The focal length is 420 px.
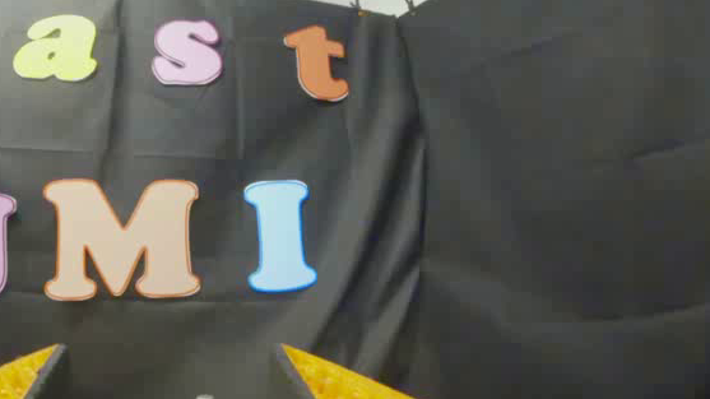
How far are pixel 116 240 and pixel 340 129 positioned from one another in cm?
66.2

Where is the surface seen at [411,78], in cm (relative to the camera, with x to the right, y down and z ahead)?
(19.6, -41.3, 124.8)

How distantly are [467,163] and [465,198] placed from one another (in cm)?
9.9

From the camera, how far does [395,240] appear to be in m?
1.079

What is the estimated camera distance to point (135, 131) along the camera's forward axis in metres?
0.859

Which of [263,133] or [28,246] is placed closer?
[28,246]

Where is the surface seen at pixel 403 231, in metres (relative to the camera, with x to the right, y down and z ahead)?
(0.130, 0.093, 1.091)

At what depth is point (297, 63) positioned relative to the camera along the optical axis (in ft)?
3.662

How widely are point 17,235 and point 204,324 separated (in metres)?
0.491

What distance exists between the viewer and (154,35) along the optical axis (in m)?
0.944

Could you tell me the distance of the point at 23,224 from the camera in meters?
0.703

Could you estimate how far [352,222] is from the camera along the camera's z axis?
1.029m

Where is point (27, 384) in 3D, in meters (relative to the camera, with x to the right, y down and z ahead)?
(-0.087, 0.066, 0.082)

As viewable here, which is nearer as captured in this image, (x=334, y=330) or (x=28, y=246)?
(x=28, y=246)

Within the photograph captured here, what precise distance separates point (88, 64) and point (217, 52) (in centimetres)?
34.7

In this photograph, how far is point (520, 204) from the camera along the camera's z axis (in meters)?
0.931

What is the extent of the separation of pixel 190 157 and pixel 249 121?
0.606ft

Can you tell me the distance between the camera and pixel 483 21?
106.6 cm

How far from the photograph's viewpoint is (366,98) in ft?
3.845

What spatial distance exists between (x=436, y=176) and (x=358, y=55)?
466mm

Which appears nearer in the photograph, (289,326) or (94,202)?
(94,202)
